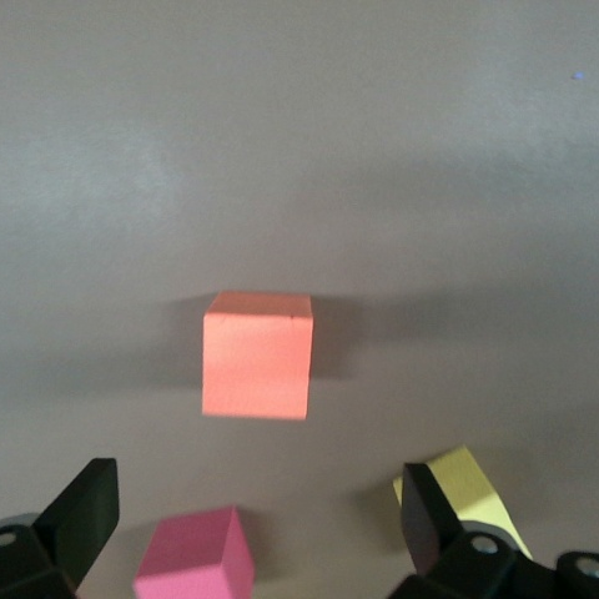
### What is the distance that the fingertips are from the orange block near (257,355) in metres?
roughly 0.109 m

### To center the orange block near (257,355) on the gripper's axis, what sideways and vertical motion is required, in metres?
left: 0.008 m, then up: 0.025 m

